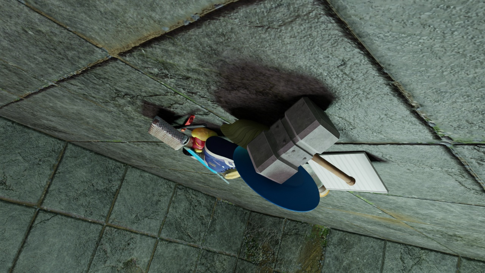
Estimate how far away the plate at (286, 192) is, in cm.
79.3
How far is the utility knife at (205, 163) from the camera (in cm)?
119.3
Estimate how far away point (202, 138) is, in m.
1.100
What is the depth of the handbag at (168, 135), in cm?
110.7
